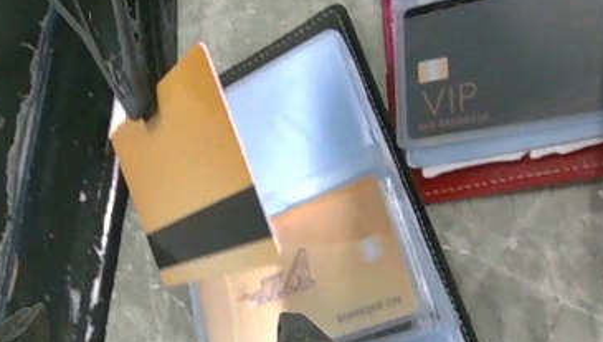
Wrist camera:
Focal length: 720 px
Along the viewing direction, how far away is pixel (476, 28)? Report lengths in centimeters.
About 28.3 centimeters from the camera.
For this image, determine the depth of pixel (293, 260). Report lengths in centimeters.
It's roughly 28.3 centimeters from the lens.
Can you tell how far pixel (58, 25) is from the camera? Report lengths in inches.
Somewhere near 15.1 inches.
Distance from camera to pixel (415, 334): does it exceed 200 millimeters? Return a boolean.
True
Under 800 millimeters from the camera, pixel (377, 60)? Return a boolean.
True
